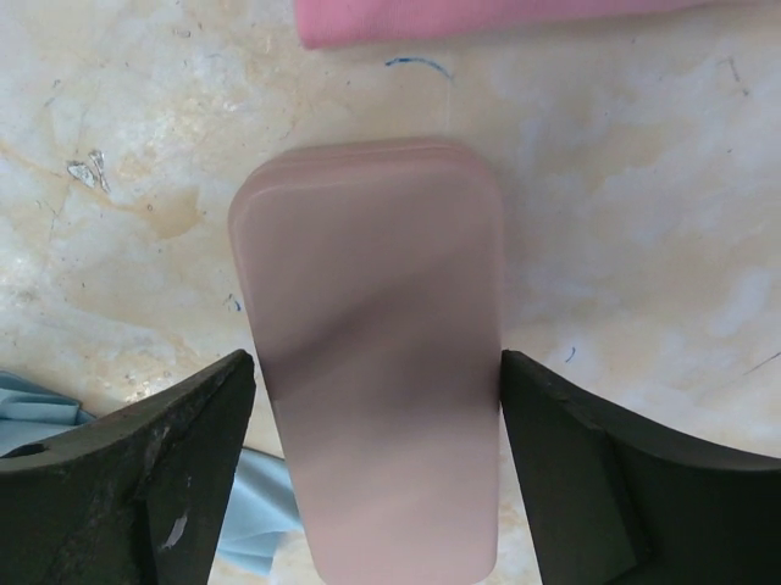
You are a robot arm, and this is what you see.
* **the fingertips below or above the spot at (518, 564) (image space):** above
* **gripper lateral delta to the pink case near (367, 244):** left: 0.2 cm
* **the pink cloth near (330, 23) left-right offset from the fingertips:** left: 1.0 cm
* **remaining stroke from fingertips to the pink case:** 0.6 cm
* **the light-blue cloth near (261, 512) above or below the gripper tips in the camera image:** below
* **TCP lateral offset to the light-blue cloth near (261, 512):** left: 4.9 cm
